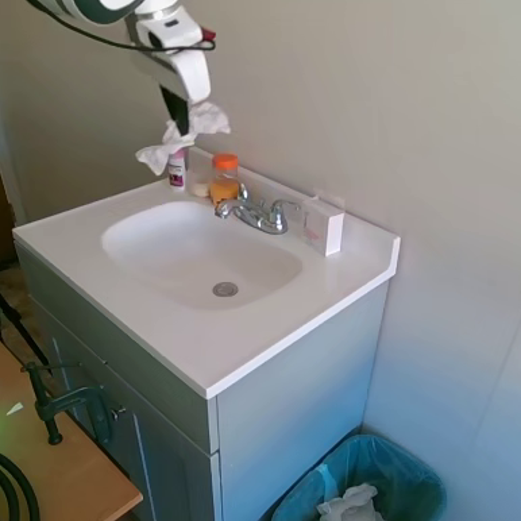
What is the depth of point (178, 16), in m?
0.762
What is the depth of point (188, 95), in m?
0.798
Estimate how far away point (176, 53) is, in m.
0.759
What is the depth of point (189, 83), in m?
0.778
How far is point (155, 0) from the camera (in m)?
0.740
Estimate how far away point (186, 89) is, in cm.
78.7
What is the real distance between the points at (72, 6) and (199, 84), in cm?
19.1
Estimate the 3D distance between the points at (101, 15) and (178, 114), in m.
0.225
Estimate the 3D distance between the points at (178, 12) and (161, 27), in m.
0.040
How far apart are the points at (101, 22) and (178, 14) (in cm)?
11.9
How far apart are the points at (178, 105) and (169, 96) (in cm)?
2.7
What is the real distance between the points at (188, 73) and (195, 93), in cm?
3.1
